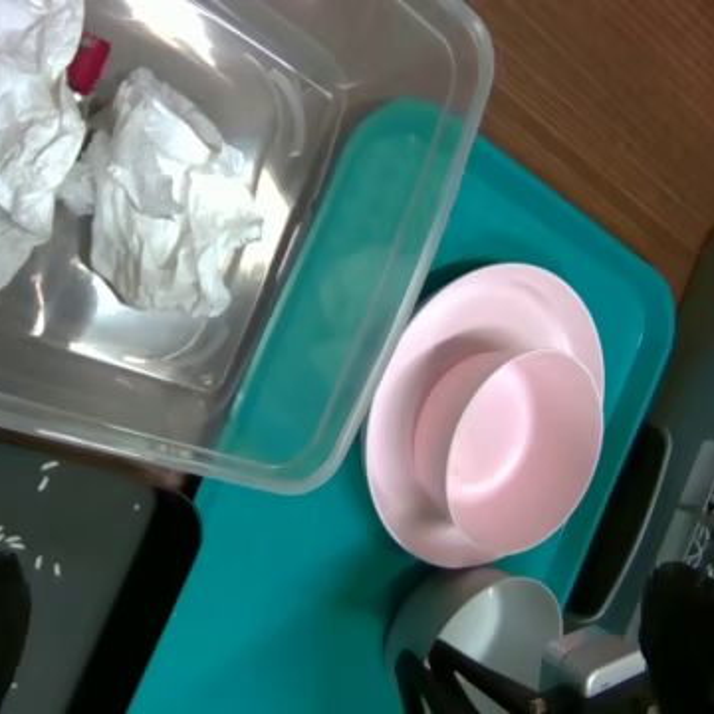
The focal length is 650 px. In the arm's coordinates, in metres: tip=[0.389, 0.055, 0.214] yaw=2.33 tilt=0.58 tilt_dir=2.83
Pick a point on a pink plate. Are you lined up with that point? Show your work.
Pink plate: at (508, 308)
Going straight down, the gripper lands at: (87, 349)
Error right in the picture ≈ 0.241 m
Error up in the picture ≈ 0.008 m
Picture right, in the arm's axes = (cos(yaw), sin(yaw)) = (cos(2.33), sin(2.33)) = (-0.688, 0.725)
Picture up, in the arm's axes = (-sin(yaw), cos(yaw)) = (-0.725, -0.688)
Move = error right * picture right + error up * picture up = 0.241 * (-0.688, 0.725) + 0.008 * (-0.725, -0.688) = (-0.172, 0.169) m
Target = tip + move = (0.389, 0.055) + (-0.172, 0.169) = (0.217, 0.224) m
Distance to move = sqrt((-0.172)^2 + 0.169^2) = 0.241 m
Lined up (within 0.02 m)? 0.241 >= 0.02, so no
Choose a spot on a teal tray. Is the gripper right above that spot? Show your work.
Teal tray: at (302, 576)
Going straight down, the gripper lands at: (87, 349)
Error right in the picture ≈ 0.106 m
Error up in the picture ≈ -0.137 m
Picture right, in the arm's axes = (cos(yaw), sin(yaw)) = (cos(2.33), sin(2.33)) = (-0.688, 0.725)
Picture up, in the arm's axes = (-sin(yaw), cos(yaw)) = (-0.725, -0.688)
Move = error right * picture right + error up * picture up = 0.106 * (-0.688, 0.725) + (-0.137) * (-0.725, -0.688) = (0.026, 0.171) m
Target = tip + move = (0.389, 0.055) + (0.026, 0.171) = (0.415, 0.226) m
Distance to move = sqrt(0.026^2 + 0.171^2) = 0.173 m
Lined up (within 0.02 m)? 0.173 >= 0.02, so no
